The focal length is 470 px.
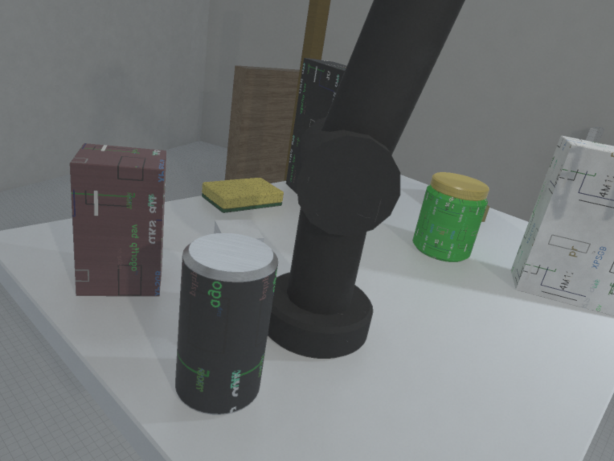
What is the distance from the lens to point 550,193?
1.871 ft

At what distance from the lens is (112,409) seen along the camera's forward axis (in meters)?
0.36

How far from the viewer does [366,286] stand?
563 millimetres

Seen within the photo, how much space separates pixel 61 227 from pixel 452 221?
19.66 inches

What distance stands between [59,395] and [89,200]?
1.35 metres

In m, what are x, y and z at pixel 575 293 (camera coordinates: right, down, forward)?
(0.341, 0.080, 0.595)

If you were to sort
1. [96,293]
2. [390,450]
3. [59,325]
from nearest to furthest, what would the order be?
[390,450] → [59,325] → [96,293]

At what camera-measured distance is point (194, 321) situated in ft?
1.04

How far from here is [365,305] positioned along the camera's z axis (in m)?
0.46

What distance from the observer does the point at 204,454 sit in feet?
1.04

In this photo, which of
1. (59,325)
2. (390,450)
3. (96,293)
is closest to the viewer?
(390,450)

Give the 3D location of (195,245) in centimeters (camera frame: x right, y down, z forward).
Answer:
(-7.7, 1.1, 32.7)

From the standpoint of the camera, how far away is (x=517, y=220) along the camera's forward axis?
0.88 meters

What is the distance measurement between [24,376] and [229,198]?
1292 mm

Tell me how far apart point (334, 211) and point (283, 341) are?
133 millimetres

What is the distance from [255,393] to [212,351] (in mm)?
64

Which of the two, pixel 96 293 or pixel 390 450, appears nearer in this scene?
pixel 390 450

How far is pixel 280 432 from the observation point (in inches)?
13.57

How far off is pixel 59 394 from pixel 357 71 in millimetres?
1552

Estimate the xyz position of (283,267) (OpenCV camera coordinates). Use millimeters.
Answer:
(-29, 45, 574)

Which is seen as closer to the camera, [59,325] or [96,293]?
[59,325]

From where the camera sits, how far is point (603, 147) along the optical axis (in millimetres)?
553
